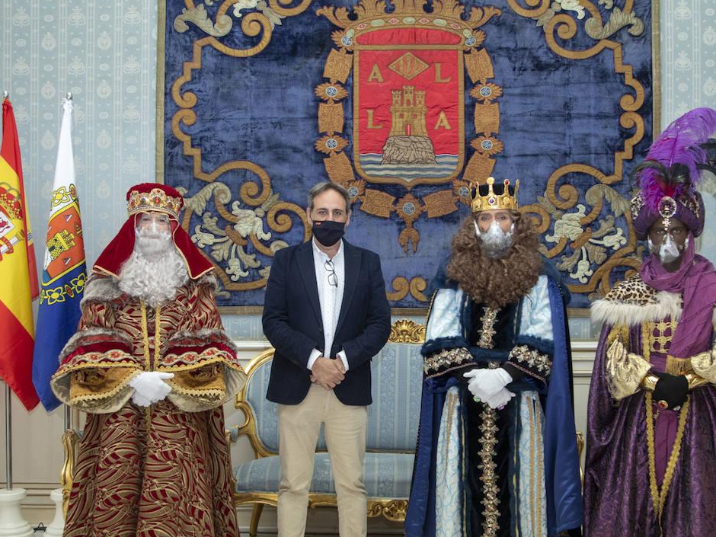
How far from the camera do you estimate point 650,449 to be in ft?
11.5

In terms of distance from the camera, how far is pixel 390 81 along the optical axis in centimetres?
509

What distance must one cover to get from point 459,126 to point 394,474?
222cm

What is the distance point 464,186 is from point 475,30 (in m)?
1.01

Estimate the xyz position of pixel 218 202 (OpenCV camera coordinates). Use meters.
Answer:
(-0.89, -0.42, 5.03)

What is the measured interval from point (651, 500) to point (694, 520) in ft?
0.58

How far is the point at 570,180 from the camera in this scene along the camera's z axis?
511 cm

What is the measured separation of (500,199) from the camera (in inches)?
146

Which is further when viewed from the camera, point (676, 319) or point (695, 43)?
point (695, 43)

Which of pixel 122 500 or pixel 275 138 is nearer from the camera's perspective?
pixel 122 500

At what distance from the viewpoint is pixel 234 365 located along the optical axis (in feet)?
12.1

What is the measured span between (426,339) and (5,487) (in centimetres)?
300

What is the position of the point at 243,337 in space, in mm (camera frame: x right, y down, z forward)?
(-729, 441, 5023)

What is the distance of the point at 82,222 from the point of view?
506cm

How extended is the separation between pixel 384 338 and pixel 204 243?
1731 millimetres

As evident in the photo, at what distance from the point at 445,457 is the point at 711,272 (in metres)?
1.43

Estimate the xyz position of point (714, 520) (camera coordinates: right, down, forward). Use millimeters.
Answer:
(1483, 1052, 3399)

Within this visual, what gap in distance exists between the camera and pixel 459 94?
5095 millimetres

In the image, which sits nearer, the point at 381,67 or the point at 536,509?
the point at 536,509

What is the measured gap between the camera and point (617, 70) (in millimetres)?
5149

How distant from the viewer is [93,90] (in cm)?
504
